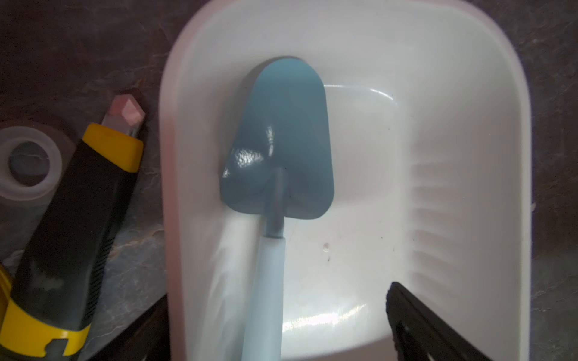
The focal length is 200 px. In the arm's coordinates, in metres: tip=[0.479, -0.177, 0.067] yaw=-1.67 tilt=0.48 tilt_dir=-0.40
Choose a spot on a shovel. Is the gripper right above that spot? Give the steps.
Shovel: pixel (278, 173)
Going straight down, the gripper lands at: (276, 254)
Offset right in the picture ≈ 0.000 m
Offset up in the picture ≈ 0.053 m
Picture right, in the arm's axes = (cos(yaw), sin(yaw)) = (cos(-1.67), sin(-1.67)) = (-0.099, -0.995)
Picture up, in the arm's axes = (-sin(yaw), cos(yaw)) = (0.995, -0.099)
Move = offset right × picture right + offset up × picture up = 0.000 × (-0.099, -0.995) + 0.053 × (0.995, -0.099) = (0.053, -0.005) m
Target = tip + move = (0.479, -0.177) + (0.053, -0.005) = (0.532, -0.182) m
Distance to move = √(0.053² + (-0.005)²) = 0.053 m
Lined up (within 0.02 m)? 0.053 ≥ 0.02, so no
